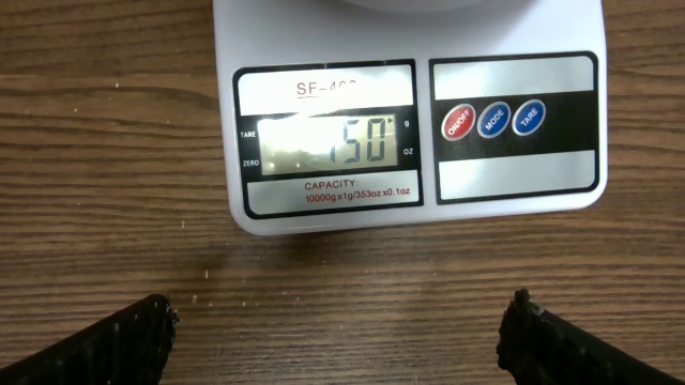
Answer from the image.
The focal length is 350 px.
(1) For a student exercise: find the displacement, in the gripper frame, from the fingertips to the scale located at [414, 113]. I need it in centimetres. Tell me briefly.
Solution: Roughly 2.8 cm right, 4.1 cm up and 6.2 cm forward.
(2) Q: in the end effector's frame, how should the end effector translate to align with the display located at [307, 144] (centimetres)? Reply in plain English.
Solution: 1.3 cm left and 3.1 cm up to line up with the display located at [307, 144].
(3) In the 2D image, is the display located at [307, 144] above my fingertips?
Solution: Yes.
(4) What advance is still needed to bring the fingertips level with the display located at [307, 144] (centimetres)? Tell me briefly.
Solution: 5.4 cm in the pointing direction.
